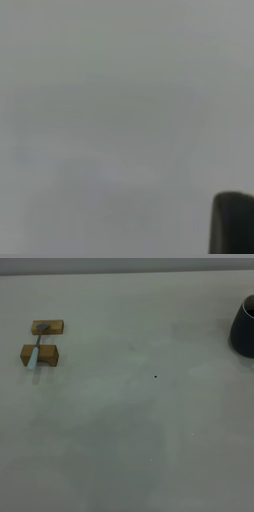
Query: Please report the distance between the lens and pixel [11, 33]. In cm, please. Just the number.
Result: 53.5
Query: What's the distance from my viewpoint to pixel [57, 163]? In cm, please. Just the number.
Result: 49.5
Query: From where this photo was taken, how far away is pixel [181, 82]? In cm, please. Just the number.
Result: 52.1
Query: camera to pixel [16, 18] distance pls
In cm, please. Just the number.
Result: 54.0
